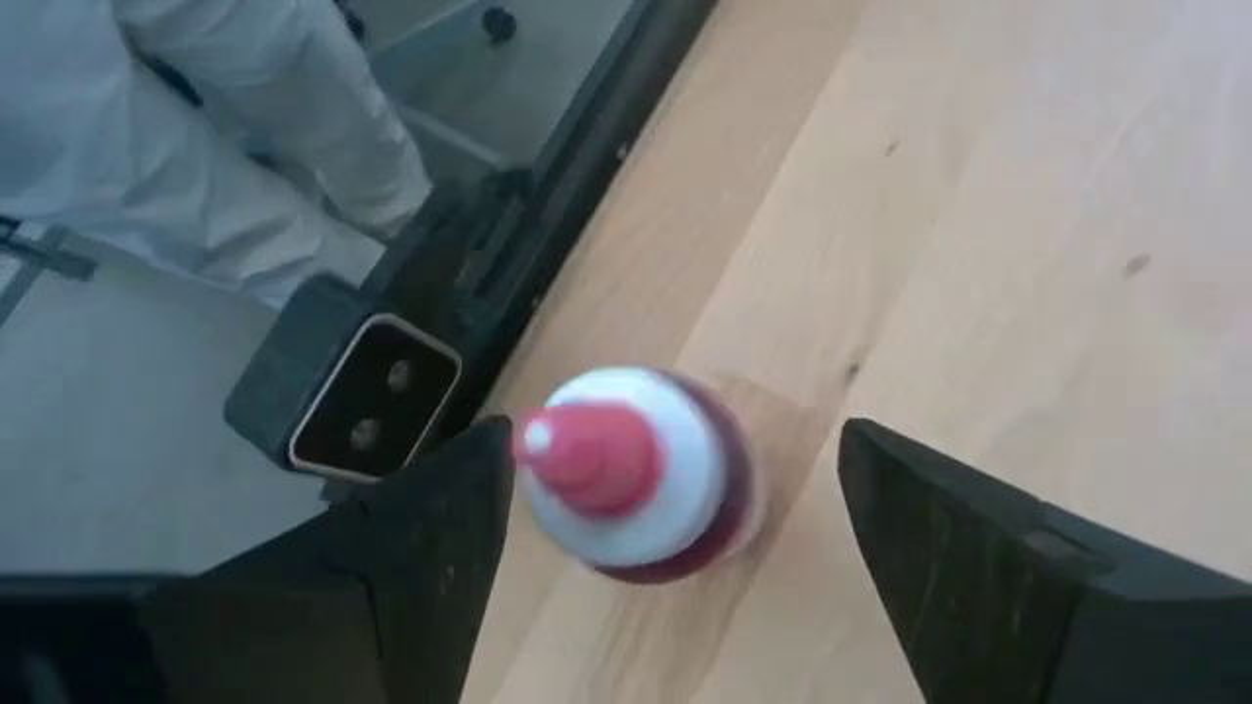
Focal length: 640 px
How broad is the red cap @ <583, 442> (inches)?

0.8 in

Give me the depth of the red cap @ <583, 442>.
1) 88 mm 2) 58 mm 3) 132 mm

1) 88 mm

